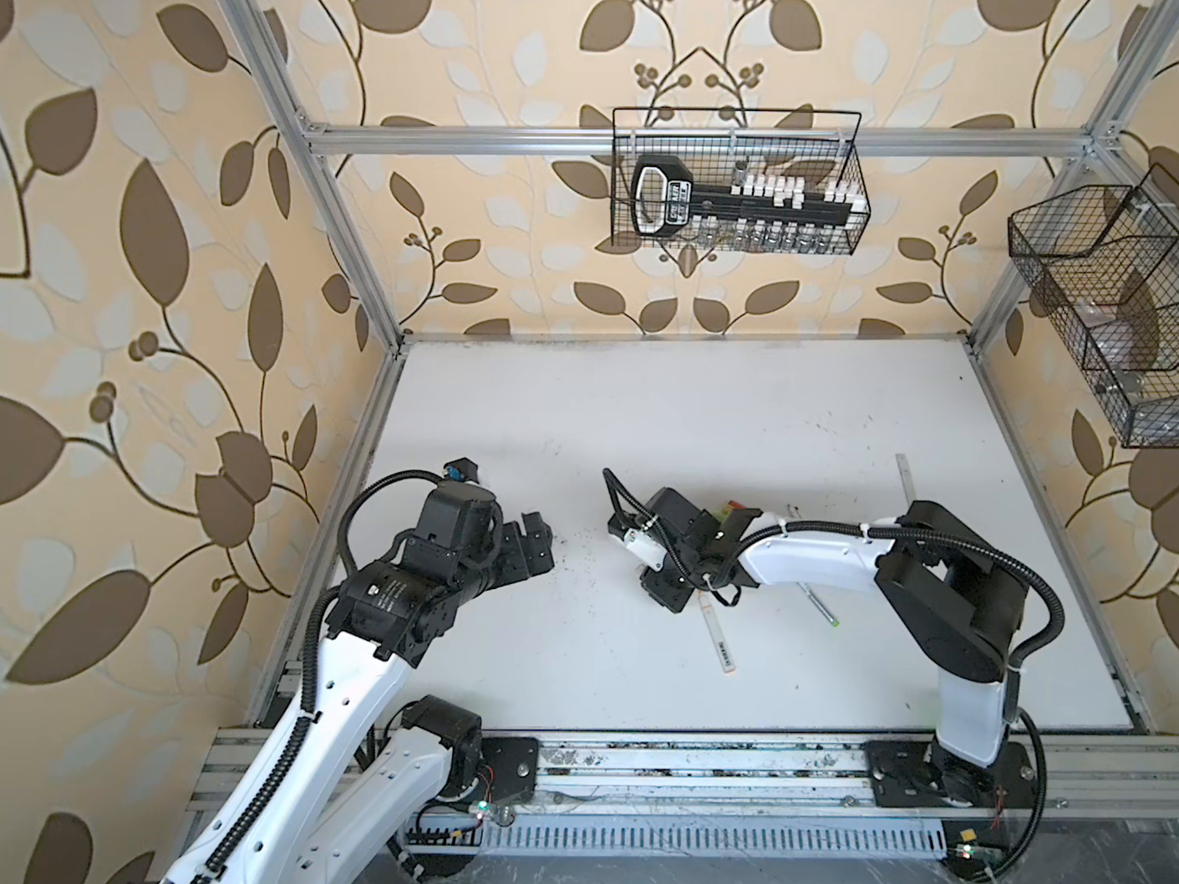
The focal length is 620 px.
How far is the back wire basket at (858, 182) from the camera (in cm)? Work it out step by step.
True span ≈ 21.5 cm
Edges: (856, 256), (860, 109)
Span in the image = √((860 - 856)² + (256 - 109)²) = 147 px
Distance from the camera = focal length × true span / span in the image = 620 × 21.5 / 147 = 90.7 cm
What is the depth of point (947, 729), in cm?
62.4
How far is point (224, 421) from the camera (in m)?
0.810
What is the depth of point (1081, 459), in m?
0.989
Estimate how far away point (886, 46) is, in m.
0.857
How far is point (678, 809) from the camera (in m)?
0.728
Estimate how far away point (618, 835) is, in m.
0.714
